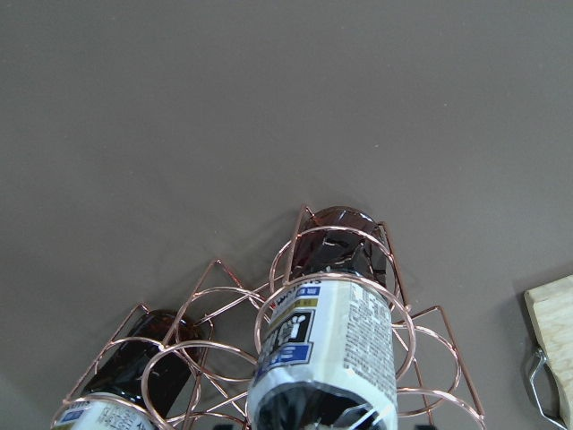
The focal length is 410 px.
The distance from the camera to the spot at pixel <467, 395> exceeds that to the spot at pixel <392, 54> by 12 centimeters.
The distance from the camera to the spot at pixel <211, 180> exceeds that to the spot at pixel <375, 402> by 16 centimeters.
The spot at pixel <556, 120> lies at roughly 29 centimeters from the camera.
